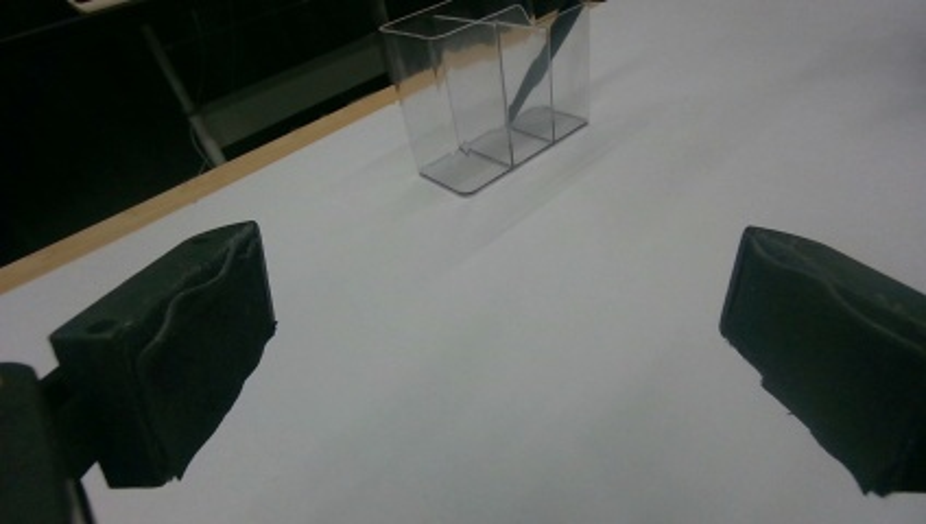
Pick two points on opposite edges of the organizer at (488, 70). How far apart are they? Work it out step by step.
Actual span ≈ 13.7 cm
Edges: (404, 113), (589, 61)
Span in the image = sqrt((589 - 404)^2 + (113 - 61)^2) = 192 px
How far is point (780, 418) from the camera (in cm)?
16.8
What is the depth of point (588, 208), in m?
0.283
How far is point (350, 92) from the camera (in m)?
1.844
